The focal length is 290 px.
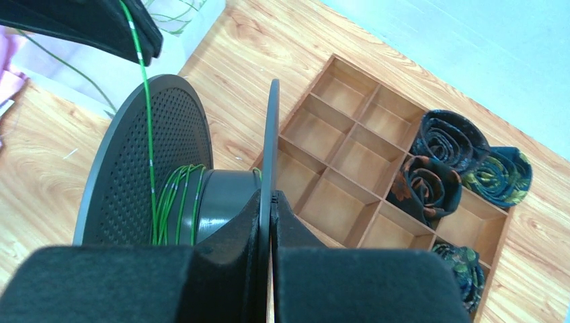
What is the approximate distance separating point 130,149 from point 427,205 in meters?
0.379

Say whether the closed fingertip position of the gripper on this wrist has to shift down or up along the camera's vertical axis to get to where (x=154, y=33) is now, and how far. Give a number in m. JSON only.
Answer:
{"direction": "up", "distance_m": 0.084}

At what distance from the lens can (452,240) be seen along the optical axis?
16.95 inches

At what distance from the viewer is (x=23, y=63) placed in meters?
0.402

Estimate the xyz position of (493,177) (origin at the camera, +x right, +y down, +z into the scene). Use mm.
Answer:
(320, 28, 435)

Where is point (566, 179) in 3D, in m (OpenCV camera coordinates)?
(0.492, 0.034, 0.495)

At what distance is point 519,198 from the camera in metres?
0.402

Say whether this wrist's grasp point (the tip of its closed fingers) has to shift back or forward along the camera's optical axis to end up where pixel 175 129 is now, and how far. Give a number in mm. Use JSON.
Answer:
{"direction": "forward", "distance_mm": 23}

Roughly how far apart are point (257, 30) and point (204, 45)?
3.91 inches

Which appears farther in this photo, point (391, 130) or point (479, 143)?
point (391, 130)

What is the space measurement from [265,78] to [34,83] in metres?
0.354

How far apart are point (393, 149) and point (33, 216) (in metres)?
0.502

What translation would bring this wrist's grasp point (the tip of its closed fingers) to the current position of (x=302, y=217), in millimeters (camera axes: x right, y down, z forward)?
(35, 63, 265)

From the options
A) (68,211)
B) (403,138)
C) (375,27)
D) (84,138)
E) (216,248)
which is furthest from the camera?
(375,27)

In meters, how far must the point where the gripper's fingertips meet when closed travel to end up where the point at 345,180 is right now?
0.272

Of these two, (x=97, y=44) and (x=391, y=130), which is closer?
(x=97, y=44)

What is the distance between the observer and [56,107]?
0.427 m

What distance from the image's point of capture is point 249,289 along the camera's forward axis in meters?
0.065

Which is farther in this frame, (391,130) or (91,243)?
(391,130)

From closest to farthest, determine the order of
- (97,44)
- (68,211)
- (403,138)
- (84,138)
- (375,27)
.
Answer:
(97,44) < (68,211) < (84,138) < (403,138) < (375,27)

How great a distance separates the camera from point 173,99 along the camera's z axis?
0.556ft

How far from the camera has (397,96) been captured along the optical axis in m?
0.456

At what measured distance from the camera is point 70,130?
41.8 cm

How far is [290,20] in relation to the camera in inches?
21.10

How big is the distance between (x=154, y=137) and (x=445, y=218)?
44.3 cm

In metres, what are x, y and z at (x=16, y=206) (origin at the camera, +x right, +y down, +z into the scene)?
(-0.349, 0.061, 0.376)

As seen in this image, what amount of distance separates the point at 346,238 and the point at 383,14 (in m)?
0.393
